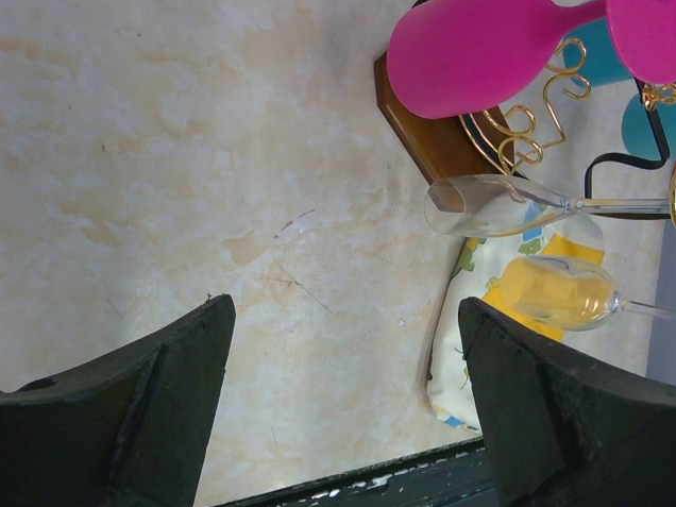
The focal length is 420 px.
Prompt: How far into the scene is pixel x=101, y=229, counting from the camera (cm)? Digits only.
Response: 32.1

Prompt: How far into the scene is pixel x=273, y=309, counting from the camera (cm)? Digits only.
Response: 39.6

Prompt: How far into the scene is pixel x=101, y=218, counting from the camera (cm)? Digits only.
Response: 32.0

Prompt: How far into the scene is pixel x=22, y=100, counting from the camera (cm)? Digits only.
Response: 29.1

